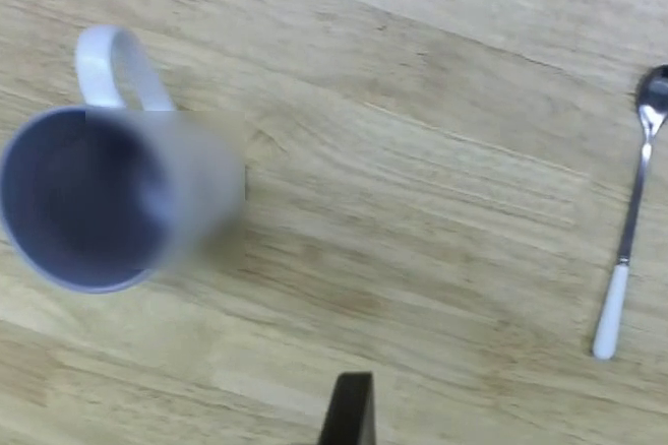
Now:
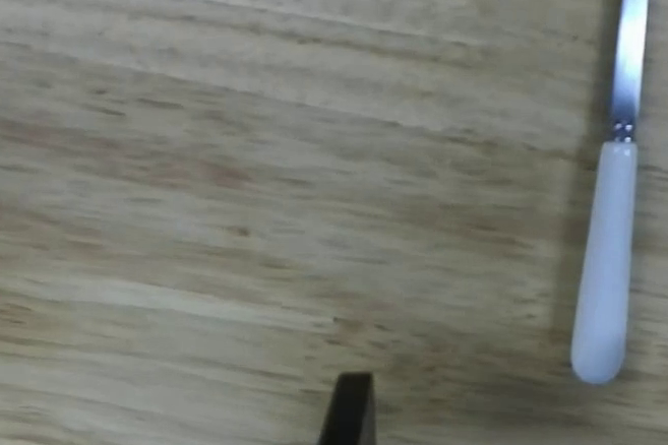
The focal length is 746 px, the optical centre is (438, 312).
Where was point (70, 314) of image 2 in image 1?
[393, 305]
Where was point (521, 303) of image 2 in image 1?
[575, 323]
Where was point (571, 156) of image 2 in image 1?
[603, 267]
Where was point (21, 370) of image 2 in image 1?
[368, 326]
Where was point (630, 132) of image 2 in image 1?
[627, 262]
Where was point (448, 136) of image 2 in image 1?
[556, 255]
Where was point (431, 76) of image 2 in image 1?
[553, 232]
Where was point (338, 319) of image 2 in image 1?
[499, 320]
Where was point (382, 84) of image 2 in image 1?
[534, 233]
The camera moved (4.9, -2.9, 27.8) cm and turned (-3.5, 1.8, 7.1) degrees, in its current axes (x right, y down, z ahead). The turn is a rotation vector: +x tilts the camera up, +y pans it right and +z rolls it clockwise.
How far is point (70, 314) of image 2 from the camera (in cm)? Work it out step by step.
In image 1: (393, 305)
Lens distortion: small
Without the rotation = (393, 305) rotated by (3.5, -1.8, -7.1) degrees = (366, 266)
Shift in x = 366 - 70 = 296 px
Pixels from centre = 366 - 438 = -72 px
Depth = (focal length * move right - pixels from centre * move ahead) / shift = (746 * 4.9 - (-72) * 27.8) / 296 = (3655.4 - (-2001.6)) / 296 = 5657 / 296 = 19.1 cm
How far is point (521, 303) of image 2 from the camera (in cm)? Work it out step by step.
In image 1: (575, 323)
Lens distortion: small
Without the rotation = (575, 323) rotated by (3.5, -1.8, -7.1) degrees = (549, 262)
Shift in y = 262 - 303 = -41 px
Pixels from centre = 262 - 312 = -50 px
Depth = (focal length * move down - pixels from centre * move ahead) / shift = (746 * (-2.9) - (-50) * 27.8) / (-41) = (-2163.4 - (-1390)) / (-41) = -773.4 / (-41) = 18.9 cm
